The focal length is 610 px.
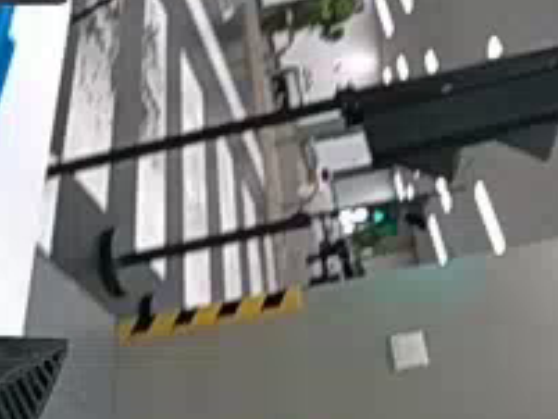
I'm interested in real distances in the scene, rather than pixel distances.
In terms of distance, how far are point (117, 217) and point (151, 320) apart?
57.1 cm

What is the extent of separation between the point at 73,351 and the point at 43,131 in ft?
5.659

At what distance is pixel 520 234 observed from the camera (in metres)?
5.981

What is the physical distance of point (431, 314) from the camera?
2329 millimetres

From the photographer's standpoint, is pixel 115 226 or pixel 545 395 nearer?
pixel 545 395

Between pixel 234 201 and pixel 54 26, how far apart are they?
4.813m

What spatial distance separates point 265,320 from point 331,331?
0.908ft

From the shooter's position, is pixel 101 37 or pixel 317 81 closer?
pixel 101 37

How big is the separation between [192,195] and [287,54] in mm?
4900

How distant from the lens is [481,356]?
220.4cm

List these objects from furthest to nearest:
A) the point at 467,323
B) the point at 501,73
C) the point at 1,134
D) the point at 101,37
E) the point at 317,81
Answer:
the point at 317,81 > the point at 101,37 > the point at 467,323 > the point at 501,73 > the point at 1,134

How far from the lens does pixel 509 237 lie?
6.434 meters

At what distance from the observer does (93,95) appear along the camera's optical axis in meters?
2.898

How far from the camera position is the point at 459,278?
2.382 meters

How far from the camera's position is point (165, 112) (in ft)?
13.141

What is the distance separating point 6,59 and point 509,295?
2.176 metres

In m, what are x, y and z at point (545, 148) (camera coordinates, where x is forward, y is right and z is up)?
(2.114, 0.945, 0.218)

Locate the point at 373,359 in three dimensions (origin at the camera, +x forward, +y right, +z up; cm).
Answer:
(228.8, 35.2, -55.5)

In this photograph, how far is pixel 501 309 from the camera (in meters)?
2.282

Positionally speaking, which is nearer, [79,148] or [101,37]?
[79,148]

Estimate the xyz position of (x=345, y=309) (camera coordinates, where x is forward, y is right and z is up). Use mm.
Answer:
(2420, 264, -392)

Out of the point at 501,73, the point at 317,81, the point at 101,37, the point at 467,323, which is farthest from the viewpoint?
the point at 317,81

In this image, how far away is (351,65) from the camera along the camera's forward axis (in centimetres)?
843.6
